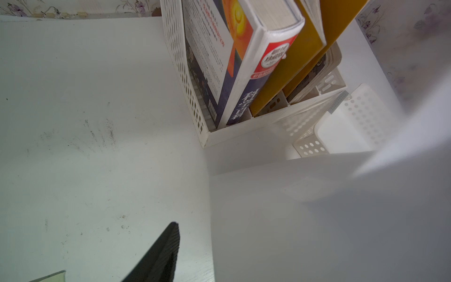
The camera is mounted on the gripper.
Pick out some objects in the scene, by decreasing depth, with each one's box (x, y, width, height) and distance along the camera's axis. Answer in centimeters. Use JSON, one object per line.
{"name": "white plastic basket", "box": [293, 83, 107, 74], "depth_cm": 40.8}
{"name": "white plastic basket", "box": [161, 0, 176, 148], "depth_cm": 24.9}
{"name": "yellow folder", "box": [250, 0, 118, 116], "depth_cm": 14.8}
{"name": "thick hardcover book", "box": [182, 0, 123, 129], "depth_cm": 13.9}

